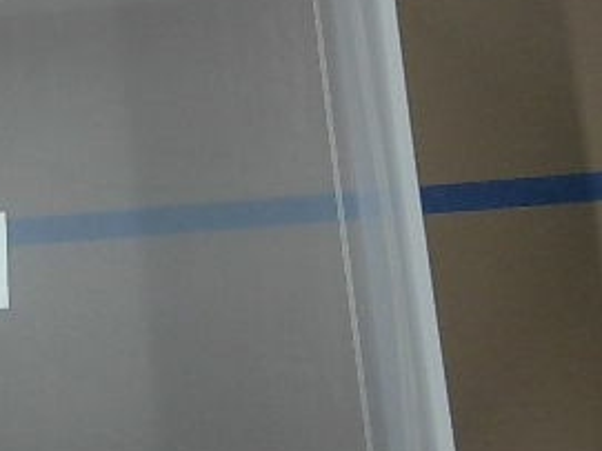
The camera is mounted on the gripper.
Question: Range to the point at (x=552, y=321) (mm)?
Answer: 375 millimeters

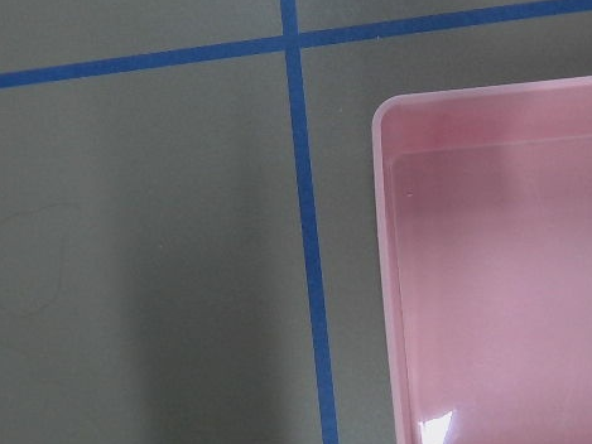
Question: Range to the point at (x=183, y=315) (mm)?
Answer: 389 millimeters

